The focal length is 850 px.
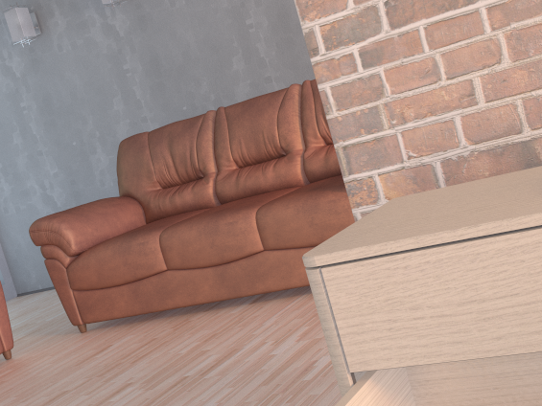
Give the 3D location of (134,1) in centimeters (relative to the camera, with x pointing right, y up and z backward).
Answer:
(-95, 141, -597)

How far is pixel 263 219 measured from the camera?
12.6 ft

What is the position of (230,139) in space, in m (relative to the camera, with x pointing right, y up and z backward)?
(-0.22, 0.35, -4.66)

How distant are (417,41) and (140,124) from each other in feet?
16.1

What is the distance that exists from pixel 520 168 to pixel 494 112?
100mm

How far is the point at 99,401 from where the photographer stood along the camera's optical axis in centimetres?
306

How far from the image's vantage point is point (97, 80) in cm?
626

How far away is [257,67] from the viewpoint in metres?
5.65

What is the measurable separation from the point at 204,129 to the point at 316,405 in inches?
105

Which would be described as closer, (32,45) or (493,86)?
(493,86)

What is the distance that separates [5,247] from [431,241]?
21.3ft

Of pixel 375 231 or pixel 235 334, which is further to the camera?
pixel 235 334

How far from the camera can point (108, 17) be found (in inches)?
240

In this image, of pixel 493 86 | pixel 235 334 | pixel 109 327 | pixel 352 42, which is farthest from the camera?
pixel 109 327

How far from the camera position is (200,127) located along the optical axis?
4.82 meters

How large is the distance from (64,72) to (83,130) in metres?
0.45

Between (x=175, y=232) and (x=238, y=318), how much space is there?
0.58 m

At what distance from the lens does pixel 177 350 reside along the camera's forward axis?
3.50 meters

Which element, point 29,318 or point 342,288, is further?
point 29,318

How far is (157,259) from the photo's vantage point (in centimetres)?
416

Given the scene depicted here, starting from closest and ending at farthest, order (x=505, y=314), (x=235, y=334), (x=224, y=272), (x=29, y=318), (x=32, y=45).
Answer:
1. (x=505, y=314)
2. (x=235, y=334)
3. (x=224, y=272)
4. (x=29, y=318)
5. (x=32, y=45)

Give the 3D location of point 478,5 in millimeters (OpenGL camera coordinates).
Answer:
(330, 315, -1374)

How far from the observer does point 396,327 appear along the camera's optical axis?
3.45ft
